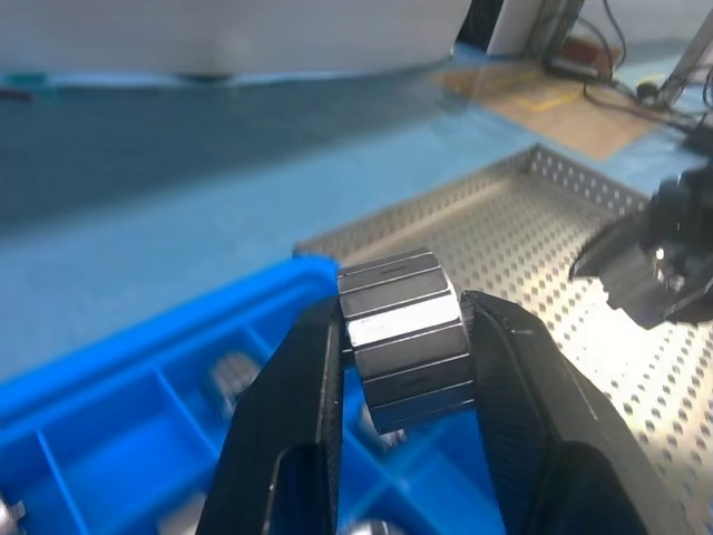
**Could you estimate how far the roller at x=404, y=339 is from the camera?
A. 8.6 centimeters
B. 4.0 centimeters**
A

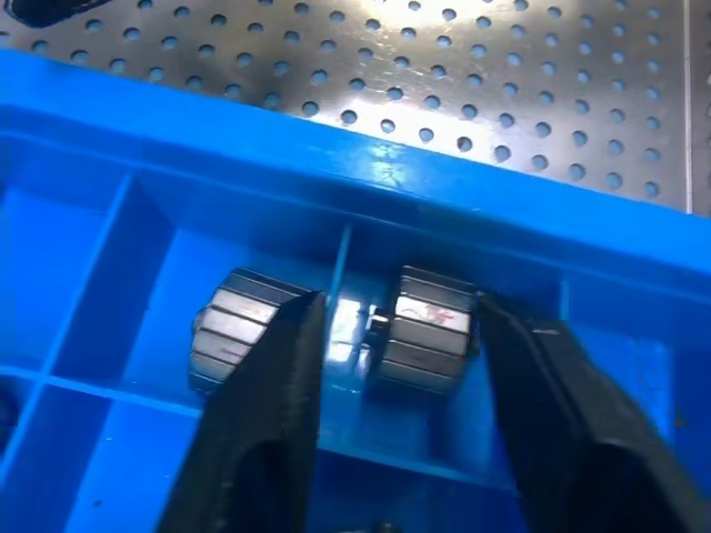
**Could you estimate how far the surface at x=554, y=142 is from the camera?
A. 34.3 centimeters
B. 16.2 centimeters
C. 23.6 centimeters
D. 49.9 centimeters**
B

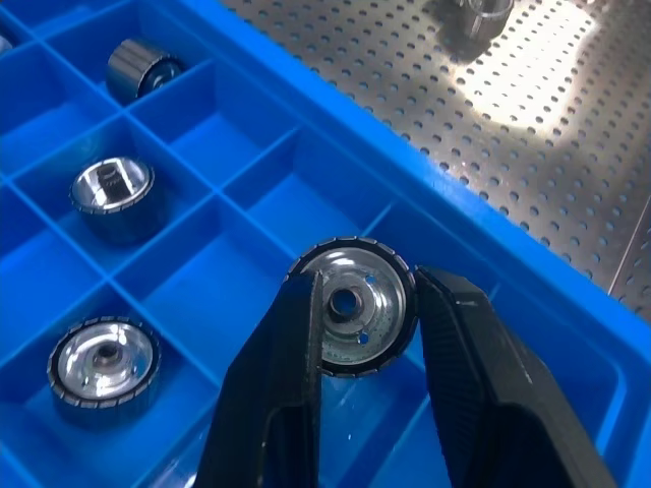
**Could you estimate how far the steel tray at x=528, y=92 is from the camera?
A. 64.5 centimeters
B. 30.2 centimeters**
B

